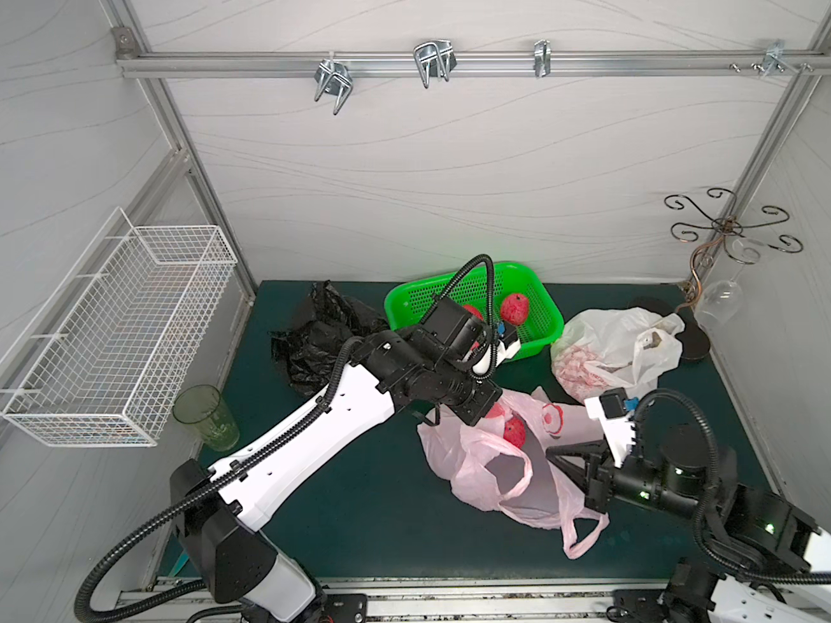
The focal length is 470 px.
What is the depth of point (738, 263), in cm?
82.4
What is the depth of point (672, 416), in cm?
99.9
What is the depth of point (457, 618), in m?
0.762
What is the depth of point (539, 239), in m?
1.204
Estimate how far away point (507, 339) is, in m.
0.651
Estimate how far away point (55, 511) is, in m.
0.654
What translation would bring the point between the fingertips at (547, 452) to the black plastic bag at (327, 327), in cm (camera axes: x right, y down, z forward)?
-39.9, -17.9, 31.7
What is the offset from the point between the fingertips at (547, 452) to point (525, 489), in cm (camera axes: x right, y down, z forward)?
-4.0, 3.5, -5.2
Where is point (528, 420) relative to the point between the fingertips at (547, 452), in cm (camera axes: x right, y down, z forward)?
-1.4, -2.8, 8.2
